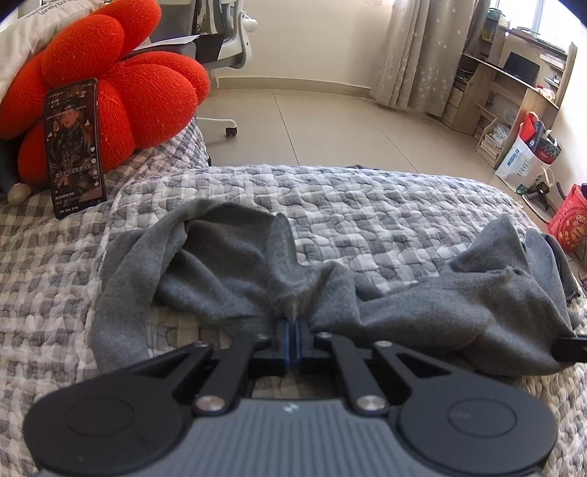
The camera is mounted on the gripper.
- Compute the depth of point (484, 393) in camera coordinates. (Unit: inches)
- 2.1 inches
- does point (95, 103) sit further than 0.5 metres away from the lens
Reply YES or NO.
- NO
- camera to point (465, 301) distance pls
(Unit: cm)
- 16.3 centimetres
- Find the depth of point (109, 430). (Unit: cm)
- 4.3 centimetres
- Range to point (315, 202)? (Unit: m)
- 0.284 metres
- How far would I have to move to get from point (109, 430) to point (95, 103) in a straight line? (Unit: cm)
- 33.3 centimetres
